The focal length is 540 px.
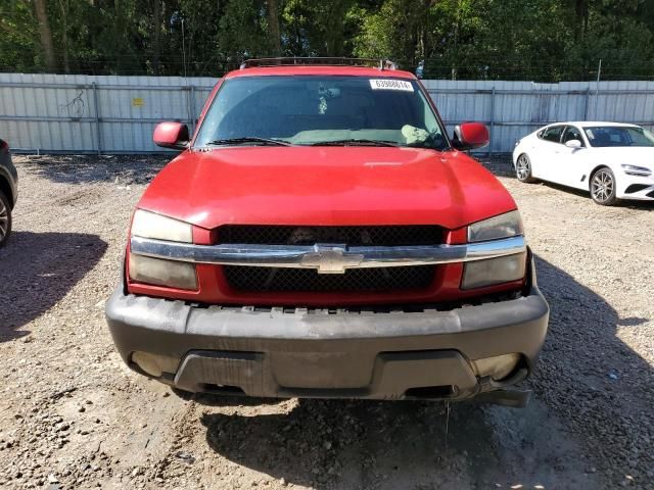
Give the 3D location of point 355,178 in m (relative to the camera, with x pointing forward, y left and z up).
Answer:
(2.66, -0.14, 0.33)

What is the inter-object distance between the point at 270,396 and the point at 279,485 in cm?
56

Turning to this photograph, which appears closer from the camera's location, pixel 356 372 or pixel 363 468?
pixel 356 372

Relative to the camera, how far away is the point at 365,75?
405cm

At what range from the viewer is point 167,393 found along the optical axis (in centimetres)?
337

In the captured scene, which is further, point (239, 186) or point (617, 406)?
point (617, 406)

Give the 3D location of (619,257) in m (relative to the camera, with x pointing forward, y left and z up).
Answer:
(6.53, -3.51, -0.15)

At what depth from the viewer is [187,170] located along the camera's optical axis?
2.95 m

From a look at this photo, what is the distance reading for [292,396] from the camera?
234cm

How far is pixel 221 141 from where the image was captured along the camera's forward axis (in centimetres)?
351

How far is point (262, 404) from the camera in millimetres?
3201

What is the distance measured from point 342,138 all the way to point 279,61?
5.80ft

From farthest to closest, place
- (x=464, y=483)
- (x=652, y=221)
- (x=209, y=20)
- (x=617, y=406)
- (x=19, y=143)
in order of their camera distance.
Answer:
1. (x=209, y=20)
2. (x=19, y=143)
3. (x=652, y=221)
4. (x=617, y=406)
5. (x=464, y=483)

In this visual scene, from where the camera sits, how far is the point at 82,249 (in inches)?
260

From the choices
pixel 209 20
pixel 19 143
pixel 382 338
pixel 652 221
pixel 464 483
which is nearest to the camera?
pixel 382 338

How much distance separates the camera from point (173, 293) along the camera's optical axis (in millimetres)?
2434

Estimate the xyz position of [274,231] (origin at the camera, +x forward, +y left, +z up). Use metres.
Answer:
(2.38, 0.23, 0.06)

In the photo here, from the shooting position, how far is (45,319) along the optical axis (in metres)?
4.47

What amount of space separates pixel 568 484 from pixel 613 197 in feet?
26.6

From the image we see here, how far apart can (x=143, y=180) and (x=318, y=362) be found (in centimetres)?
1087

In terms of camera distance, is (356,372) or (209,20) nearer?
(356,372)

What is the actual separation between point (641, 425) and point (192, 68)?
79.0ft

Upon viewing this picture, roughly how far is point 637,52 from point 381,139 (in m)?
26.6
